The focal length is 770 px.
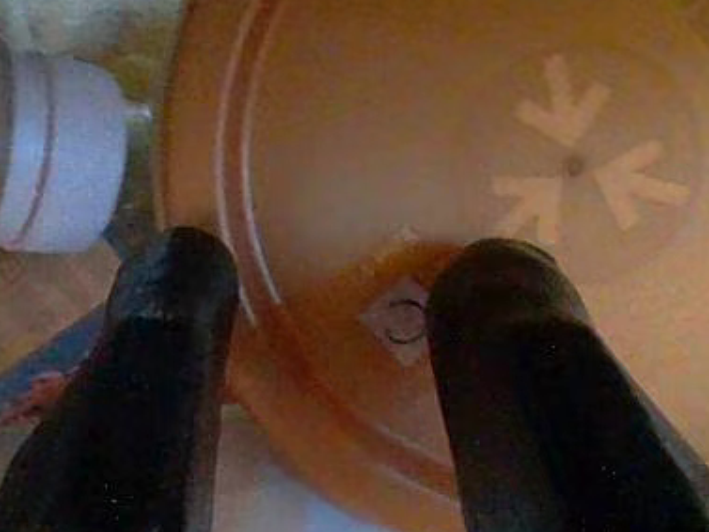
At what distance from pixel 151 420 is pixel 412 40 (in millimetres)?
70

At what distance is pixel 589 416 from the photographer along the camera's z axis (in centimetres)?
6.9

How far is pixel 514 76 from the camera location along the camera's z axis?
0.112m

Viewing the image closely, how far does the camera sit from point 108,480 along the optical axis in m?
0.060

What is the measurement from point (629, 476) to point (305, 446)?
58 millimetres

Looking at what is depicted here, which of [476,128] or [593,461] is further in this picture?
[476,128]

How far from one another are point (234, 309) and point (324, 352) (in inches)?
0.96

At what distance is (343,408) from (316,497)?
0.55 inches

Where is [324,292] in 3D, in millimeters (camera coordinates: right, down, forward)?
(-5, 4, 114)

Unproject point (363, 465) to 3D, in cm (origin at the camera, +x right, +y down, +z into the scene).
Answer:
(0.1, 3.0, 11.6)

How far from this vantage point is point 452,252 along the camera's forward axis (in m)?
0.115

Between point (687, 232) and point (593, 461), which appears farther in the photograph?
point (687, 232)

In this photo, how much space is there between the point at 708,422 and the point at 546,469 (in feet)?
0.223

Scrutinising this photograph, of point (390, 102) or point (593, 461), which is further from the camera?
point (390, 102)

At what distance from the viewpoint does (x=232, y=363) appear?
10.8cm

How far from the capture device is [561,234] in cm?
11.7

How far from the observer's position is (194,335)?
7.8 centimetres

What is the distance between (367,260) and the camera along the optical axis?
0.114 m

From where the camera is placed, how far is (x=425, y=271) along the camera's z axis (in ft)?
0.375

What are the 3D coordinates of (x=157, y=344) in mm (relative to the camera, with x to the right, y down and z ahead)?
(-19, 8, 73)

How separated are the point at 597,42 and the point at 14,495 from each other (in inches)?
3.75
